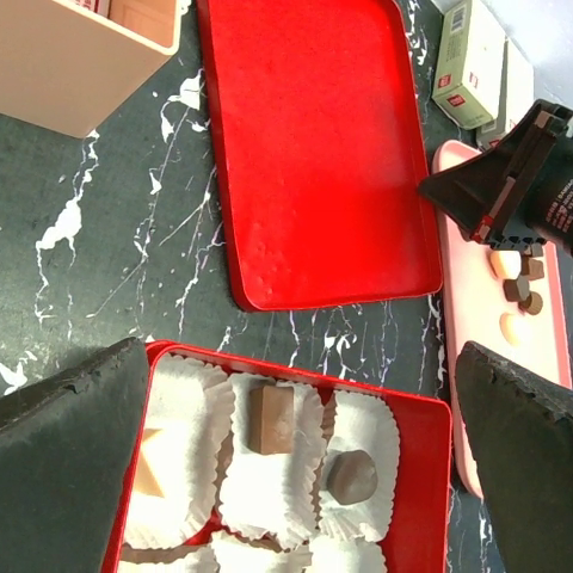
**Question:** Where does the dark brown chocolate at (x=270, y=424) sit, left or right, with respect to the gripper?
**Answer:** To reach the dark brown chocolate at (x=270, y=424), the hand has to go left.

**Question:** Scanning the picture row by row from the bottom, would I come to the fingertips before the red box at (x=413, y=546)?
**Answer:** No.

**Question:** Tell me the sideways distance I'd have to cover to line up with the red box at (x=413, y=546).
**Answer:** The left/right gap between the gripper fingers and the red box at (x=413, y=546) measures 6.5 cm to the right.

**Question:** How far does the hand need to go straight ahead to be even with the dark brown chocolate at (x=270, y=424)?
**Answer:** In the pointing direction, the distance still to close between the jaws and the dark brown chocolate at (x=270, y=424) is 4.0 cm.

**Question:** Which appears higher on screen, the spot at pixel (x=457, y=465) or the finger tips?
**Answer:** The finger tips are higher in the photo.

